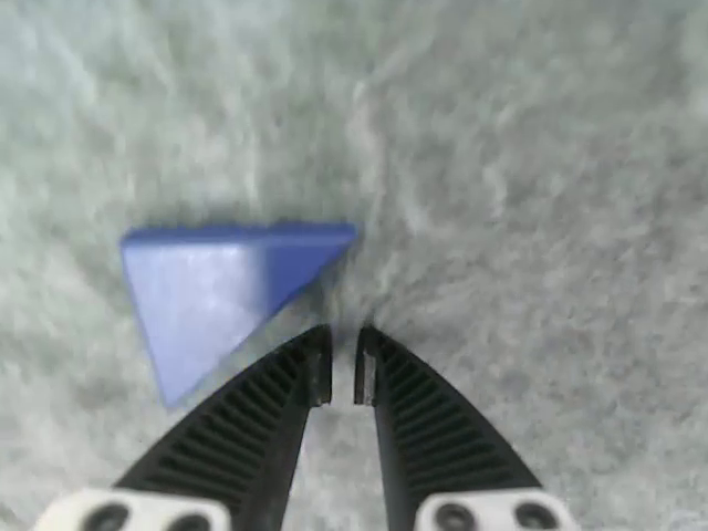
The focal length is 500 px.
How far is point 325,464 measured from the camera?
5.36 inches

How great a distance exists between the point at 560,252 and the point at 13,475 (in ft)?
0.53

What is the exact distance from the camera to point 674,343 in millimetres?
116

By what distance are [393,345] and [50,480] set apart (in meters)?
0.11

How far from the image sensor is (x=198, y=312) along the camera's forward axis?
108 mm

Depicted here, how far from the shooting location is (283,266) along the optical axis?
10.4 cm

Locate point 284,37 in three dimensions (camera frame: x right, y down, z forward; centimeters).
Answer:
(-1.5, -4.2, 9.2)

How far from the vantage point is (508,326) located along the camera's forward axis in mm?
116

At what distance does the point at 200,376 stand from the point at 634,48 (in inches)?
4.38

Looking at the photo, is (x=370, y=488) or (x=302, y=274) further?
(x=370, y=488)

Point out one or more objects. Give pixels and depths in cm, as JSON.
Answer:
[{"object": "dark blue triangle", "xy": [209, 287], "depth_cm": 10.5}]

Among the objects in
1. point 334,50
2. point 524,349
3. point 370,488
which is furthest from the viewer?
point 370,488

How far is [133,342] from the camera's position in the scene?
122mm

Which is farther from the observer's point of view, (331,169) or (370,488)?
(370,488)

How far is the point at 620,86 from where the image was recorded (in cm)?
9.3

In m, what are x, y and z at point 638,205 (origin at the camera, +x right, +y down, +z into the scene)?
(0.056, -0.012, 0.102)

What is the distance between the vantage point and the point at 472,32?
0.09 meters
